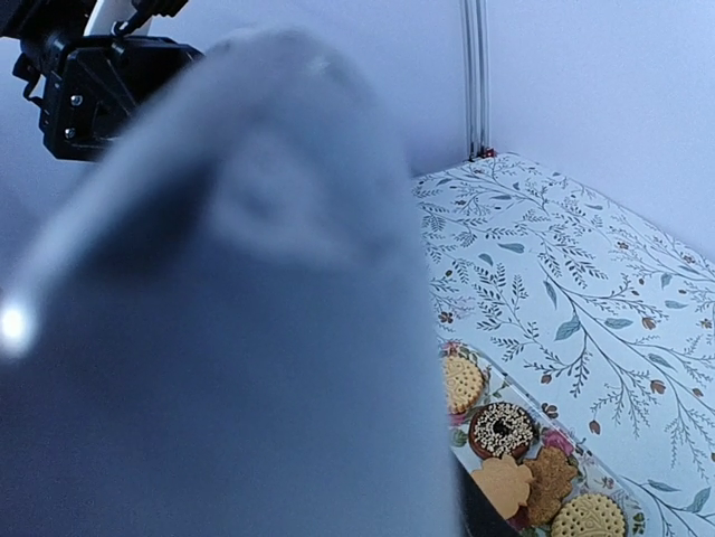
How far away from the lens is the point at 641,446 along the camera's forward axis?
20.1cm

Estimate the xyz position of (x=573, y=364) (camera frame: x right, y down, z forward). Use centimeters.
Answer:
(17.6, 8.0, 27.3)

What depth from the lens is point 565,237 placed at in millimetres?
406

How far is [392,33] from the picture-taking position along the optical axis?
0.505 meters

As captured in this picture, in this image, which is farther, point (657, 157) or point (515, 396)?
point (657, 157)

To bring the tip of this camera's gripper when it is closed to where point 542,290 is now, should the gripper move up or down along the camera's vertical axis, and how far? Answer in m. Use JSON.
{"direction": "up", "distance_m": 0.029}

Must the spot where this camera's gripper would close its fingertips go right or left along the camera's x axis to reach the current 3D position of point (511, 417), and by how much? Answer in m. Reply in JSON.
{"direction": "right", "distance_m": 0.101}

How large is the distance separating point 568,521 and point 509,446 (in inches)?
2.53

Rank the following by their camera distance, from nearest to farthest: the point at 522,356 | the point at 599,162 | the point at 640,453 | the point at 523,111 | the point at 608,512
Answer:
the point at 608,512, the point at 640,453, the point at 522,356, the point at 599,162, the point at 523,111

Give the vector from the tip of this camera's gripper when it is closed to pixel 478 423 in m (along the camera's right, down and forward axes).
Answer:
(0.078, 0.052, 0.137)

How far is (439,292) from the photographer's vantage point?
14.40 inches

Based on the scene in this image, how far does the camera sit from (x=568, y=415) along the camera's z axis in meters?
0.239

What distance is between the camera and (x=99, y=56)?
0.513 feet

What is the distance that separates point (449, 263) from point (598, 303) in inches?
6.39

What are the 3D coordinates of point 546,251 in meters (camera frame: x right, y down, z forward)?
(0.211, -0.017, 0.393)

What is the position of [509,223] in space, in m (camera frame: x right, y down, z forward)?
(0.187, -0.053, 0.446)

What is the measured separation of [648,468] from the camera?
18.7 centimetres

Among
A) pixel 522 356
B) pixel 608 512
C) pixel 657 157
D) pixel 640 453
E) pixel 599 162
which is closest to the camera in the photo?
pixel 608 512

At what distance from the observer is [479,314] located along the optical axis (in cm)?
33.4

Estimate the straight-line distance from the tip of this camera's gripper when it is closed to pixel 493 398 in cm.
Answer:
19.8

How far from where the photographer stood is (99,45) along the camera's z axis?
0.529 ft

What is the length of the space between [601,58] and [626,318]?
1.116ft

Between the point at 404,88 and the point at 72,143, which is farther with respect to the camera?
the point at 404,88

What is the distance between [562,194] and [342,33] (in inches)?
15.36

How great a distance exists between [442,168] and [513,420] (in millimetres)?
530

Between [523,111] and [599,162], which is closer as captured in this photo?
[599,162]

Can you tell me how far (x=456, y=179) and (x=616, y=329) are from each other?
337mm
